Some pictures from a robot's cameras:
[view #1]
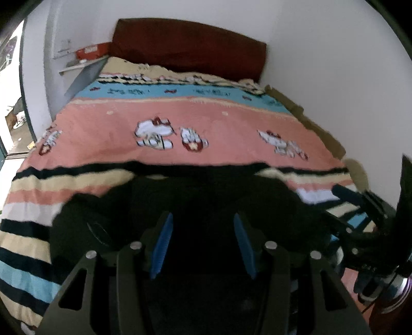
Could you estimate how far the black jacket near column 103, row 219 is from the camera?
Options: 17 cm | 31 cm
17 cm
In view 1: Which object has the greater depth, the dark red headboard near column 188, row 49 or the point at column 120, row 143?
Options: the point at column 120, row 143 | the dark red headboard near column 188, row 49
the dark red headboard near column 188, row 49
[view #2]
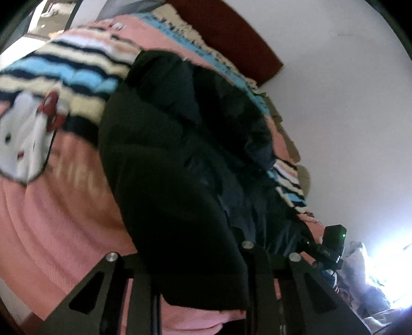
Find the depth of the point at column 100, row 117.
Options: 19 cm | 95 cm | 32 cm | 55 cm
19 cm
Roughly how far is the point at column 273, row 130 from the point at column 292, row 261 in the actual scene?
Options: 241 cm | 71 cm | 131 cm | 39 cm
131 cm
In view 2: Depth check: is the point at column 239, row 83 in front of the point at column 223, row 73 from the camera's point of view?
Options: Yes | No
No
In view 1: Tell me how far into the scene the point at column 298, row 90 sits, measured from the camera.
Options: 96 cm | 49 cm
96 cm
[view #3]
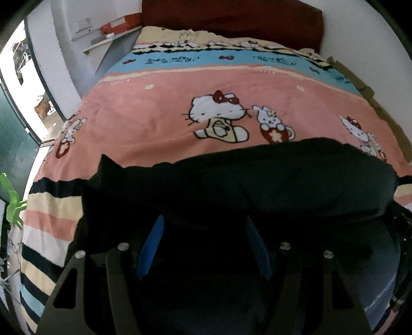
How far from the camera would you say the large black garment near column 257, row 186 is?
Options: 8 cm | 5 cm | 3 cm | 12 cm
12 cm
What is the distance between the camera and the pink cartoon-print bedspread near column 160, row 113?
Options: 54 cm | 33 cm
33 cm
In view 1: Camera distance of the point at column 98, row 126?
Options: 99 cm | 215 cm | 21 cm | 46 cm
46 cm
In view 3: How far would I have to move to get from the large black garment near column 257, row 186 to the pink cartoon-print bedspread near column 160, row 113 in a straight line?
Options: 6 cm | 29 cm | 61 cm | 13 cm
29 cm
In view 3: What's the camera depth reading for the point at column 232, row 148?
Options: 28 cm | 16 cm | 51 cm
28 cm
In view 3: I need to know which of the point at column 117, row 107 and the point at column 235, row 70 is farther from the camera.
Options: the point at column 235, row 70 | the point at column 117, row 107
the point at column 235, row 70
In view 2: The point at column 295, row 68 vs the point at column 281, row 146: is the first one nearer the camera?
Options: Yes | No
No
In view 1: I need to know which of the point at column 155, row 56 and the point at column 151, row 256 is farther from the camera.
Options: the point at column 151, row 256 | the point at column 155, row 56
the point at column 155, row 56
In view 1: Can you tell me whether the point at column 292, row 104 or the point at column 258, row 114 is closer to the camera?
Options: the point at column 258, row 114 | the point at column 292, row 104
the point at column 258, row 114
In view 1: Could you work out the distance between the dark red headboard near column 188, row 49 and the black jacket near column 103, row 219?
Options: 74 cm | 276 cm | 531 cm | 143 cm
143 cm
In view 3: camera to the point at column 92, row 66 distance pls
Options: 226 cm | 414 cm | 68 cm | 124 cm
68 cm
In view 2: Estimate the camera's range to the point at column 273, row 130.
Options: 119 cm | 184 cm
119 cm
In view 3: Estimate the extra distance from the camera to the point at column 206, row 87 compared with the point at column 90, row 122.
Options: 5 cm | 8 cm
8 cm
